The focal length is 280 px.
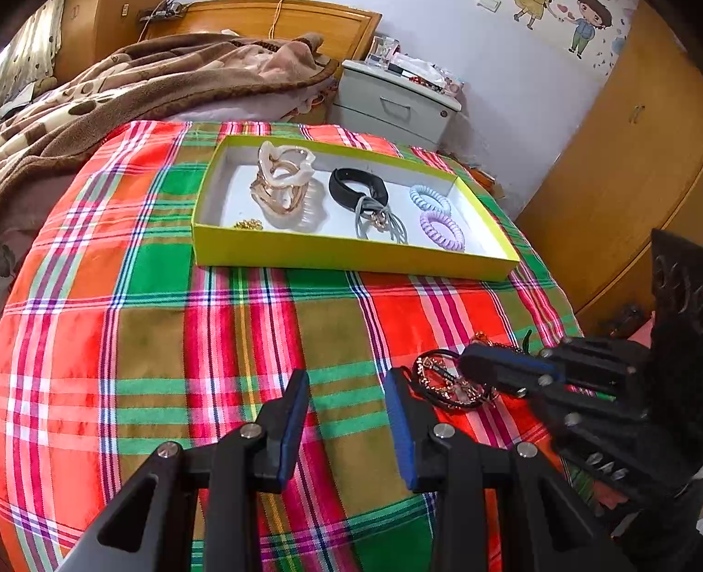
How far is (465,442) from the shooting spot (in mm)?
69

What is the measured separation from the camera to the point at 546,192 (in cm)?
109.6

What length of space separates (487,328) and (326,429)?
0.157 meters

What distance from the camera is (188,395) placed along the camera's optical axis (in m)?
0.117

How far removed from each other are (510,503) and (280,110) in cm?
76.2

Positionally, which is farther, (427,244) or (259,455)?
(427,244)

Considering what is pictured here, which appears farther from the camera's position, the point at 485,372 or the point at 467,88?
the point at 467,88

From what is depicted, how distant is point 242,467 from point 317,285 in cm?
13.8

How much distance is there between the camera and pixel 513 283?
27.3 centimetres

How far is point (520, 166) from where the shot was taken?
1156 millimetres

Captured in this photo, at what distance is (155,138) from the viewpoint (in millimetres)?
243

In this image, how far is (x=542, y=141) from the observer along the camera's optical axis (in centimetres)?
102.8

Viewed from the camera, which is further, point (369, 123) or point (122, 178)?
point (369, 123)

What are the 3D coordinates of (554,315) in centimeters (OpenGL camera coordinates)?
(24.0, -3.0, -27.0)

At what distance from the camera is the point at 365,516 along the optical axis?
105mm

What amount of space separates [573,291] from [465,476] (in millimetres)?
1021

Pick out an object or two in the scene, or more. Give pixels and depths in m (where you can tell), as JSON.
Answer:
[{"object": "brown blanket", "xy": [120, 92]}, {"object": "yellow tray", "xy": [350, 258], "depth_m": 0.191}, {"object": "black-corded gold bracelet", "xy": [446, 385]}, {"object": "blue coil tie", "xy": [430, 198]}, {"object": "white nightstand", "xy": [396, 105], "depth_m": 0.775}, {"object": "purple coil tie", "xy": [441, 229]}]

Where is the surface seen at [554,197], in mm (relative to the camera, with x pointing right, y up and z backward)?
(933, 422, -1011)
